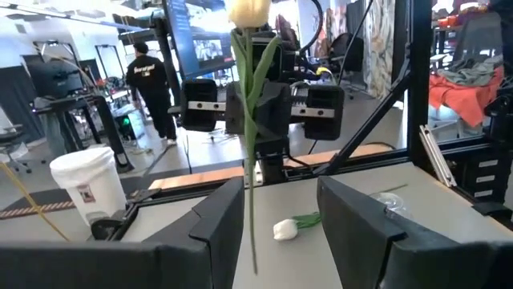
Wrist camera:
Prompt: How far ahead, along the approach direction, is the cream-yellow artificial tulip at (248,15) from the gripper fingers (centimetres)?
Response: 11.6cm

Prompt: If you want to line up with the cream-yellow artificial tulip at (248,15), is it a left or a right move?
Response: Left

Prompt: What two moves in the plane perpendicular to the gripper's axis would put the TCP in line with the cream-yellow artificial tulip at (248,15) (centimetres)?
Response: 1.8cm left, 8.1cm up

